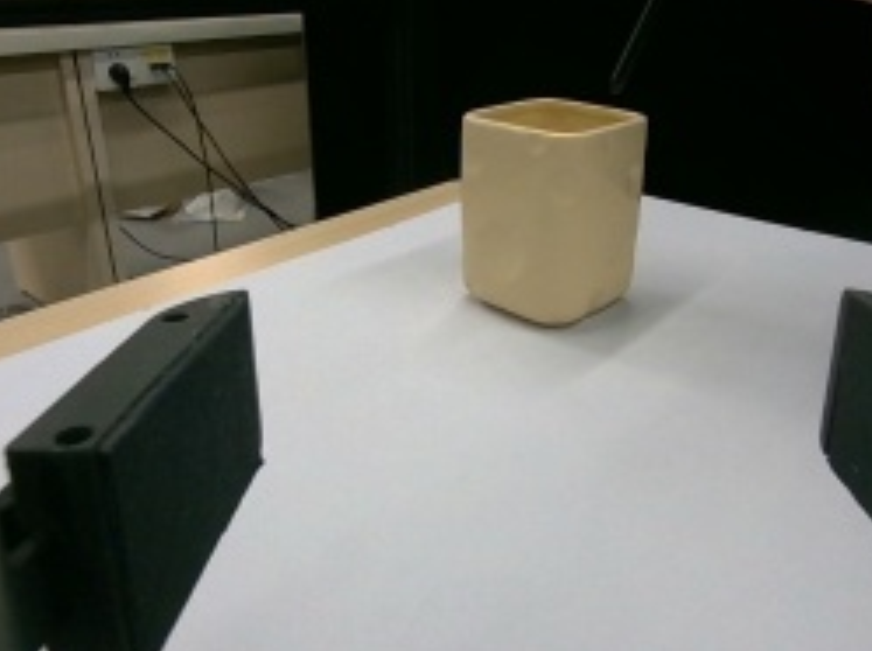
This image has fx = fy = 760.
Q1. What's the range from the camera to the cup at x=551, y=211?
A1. Maybe 38.9 cm.

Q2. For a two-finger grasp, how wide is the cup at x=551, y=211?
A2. That'd be about 9.8 cm.

